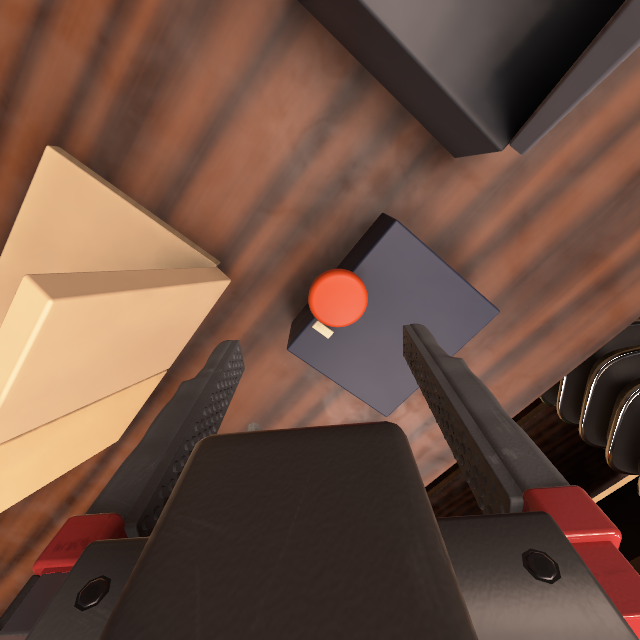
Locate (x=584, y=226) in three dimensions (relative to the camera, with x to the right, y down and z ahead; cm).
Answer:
(24.4, -8.6, 30.7)

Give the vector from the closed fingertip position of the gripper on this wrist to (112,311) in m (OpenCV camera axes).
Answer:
(-0.122, -0.019, 0.025)

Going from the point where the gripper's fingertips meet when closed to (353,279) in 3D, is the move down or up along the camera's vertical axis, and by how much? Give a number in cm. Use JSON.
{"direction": "up", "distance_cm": 4.3}

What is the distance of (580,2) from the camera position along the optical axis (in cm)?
18.2

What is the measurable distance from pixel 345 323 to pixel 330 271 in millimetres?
41

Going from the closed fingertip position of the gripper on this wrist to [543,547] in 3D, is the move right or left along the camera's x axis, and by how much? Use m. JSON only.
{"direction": "right", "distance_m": 0.033}

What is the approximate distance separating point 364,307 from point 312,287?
4.1 cm

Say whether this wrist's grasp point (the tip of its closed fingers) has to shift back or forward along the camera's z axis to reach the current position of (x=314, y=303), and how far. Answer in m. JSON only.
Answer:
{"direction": "forward", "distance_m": 0.074}

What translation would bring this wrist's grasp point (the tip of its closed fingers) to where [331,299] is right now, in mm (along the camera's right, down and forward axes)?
(7, -29, 73)

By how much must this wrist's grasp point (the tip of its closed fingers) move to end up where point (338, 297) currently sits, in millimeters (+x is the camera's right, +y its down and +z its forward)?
(12, -30, 73)

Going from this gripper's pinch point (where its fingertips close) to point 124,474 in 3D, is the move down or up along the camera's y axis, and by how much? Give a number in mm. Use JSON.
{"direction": "down", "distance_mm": 27}

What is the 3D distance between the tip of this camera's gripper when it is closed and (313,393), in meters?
0.223

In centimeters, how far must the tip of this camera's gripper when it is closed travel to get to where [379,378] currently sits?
14.8

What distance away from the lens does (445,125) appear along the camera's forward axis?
0.785ft

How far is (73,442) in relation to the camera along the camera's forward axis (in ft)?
0.926

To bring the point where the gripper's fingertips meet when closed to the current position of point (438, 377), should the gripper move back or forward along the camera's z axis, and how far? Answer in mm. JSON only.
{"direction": "back", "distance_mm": 52}

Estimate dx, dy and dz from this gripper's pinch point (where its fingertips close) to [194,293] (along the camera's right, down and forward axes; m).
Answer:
(-0.100, -0.035, 0.093)

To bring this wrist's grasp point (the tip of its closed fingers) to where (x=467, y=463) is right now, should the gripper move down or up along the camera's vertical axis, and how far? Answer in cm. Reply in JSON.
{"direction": "down", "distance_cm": 2.6}

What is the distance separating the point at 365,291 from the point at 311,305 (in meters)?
0.041

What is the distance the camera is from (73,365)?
20.1cm
